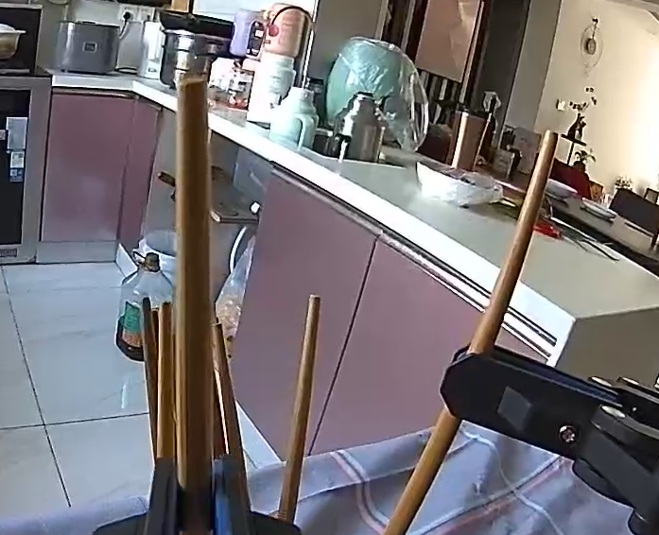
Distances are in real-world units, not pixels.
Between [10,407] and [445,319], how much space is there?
3.896 ft

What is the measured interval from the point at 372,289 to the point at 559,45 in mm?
4252

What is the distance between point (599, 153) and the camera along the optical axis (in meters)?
4.95

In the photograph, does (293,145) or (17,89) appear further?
(17,89)

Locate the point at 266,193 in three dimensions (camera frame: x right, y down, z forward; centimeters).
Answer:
(-15.1, -18.2, 141.4)

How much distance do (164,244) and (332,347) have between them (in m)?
1.01

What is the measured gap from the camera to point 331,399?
1.21m

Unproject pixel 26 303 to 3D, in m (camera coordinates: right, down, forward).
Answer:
(-1.092, 0.120, 1.911)

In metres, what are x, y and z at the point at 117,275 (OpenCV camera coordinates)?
(-0.873, 0.026, 2.303)

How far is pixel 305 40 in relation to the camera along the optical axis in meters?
1.74

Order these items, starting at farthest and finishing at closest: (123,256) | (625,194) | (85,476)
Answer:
(625,194) → (123,256) → (85,476)

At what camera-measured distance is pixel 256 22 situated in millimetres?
1828

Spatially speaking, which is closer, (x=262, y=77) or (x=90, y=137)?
(x=262, y=77)

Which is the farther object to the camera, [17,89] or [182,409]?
[17,89]

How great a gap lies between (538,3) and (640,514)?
499.6 centimetres

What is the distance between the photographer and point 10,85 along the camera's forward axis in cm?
184.7

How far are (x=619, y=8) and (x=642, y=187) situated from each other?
1796 millimetres

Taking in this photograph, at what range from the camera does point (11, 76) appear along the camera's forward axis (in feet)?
6.04

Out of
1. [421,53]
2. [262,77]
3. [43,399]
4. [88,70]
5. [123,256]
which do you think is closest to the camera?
[43,399]

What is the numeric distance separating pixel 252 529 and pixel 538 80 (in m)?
5.06

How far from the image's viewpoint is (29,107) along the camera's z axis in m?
1.92

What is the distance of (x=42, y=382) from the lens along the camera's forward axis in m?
1.54

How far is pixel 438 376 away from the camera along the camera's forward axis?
3.156ft
